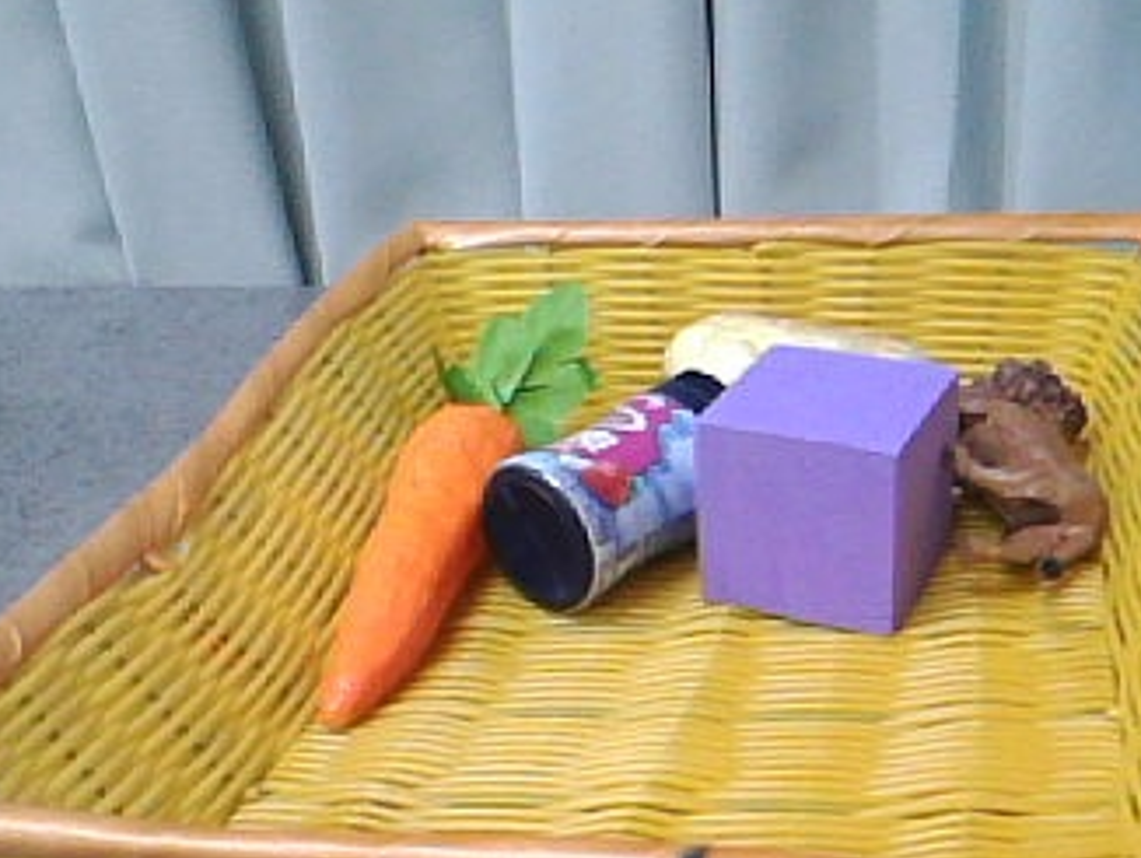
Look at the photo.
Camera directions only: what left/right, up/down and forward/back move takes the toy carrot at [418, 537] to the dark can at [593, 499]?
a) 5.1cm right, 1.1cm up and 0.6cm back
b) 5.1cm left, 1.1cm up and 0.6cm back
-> a
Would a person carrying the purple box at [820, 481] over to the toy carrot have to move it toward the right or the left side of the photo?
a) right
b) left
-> b
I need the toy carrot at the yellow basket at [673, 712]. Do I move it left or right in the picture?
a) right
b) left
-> a
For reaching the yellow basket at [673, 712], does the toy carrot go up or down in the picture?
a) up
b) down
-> b
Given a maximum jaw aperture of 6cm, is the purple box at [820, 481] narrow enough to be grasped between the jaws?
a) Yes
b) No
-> b
